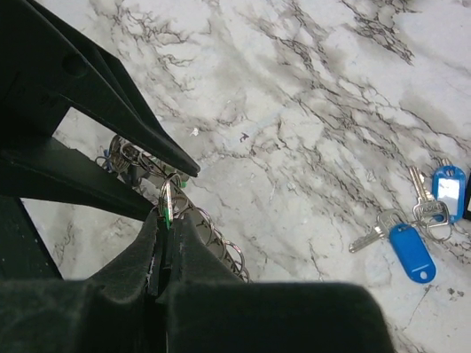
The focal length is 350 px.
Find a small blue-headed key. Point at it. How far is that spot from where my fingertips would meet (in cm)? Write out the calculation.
Where the fingertips would meet: pixel (176, 221), depth: about 14.9 cm
Small blue-headed key: pixel (409, 246), depth: about 27.8 cm
Forward = object depth - fingertip depth = 27.8 - 14.9 = 12.9 cm
Right of the fingertips: about 18.3 cm
Down from the fingertips: about 3.8 cm
Straight-line distance = sqrt(forward^2 + right^2 + down^2) = sqrt(12.9^2 + 18.3^2 + 3.8^2) = 22.7 cm
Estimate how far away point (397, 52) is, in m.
0.32
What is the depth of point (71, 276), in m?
0.31
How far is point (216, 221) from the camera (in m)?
0.31
